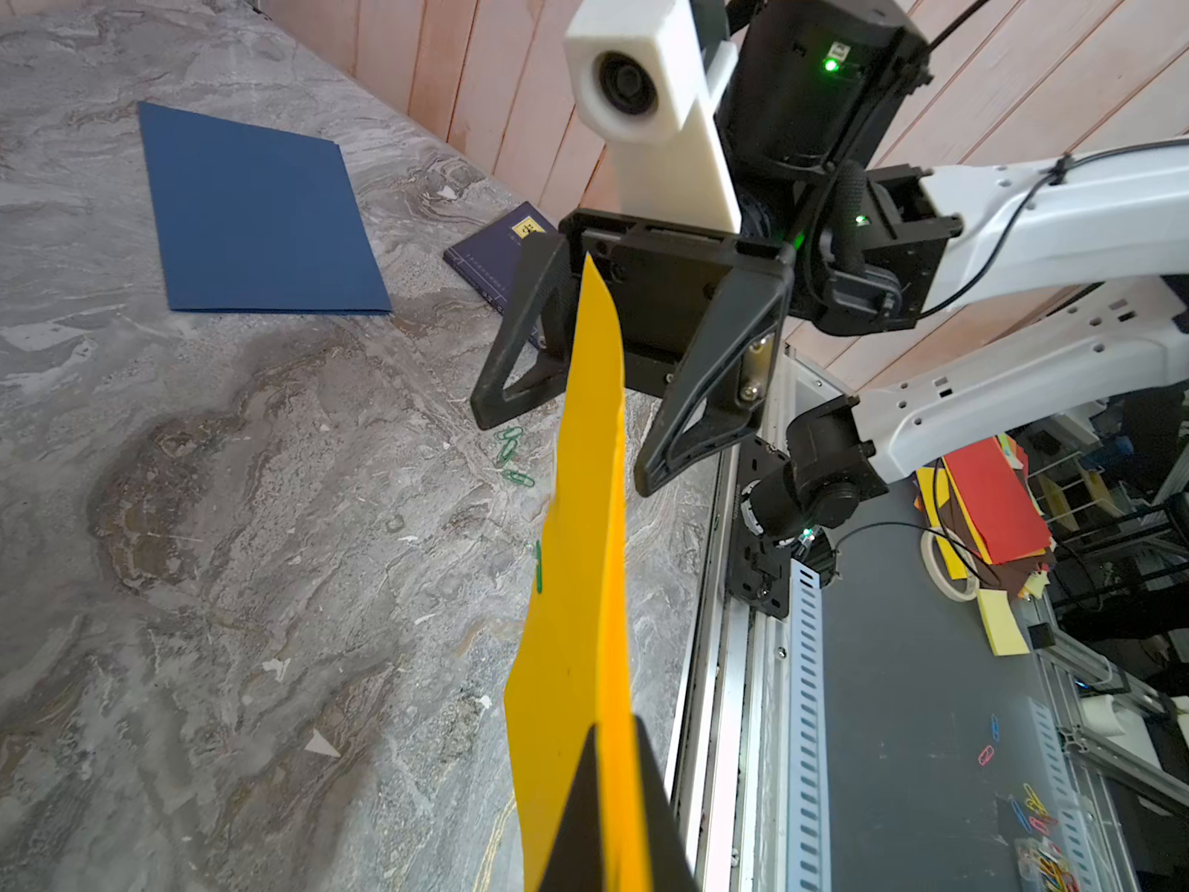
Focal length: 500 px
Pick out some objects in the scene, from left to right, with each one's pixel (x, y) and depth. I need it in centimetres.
- dark blue notebook: [248, 218], 41.1 cm
- dark blue notebook: [488, 259], 50.6 cm
- red folder: [996, 499], 73.5 cm
- yellow sticky note: [1004, 634], 62.3 cm

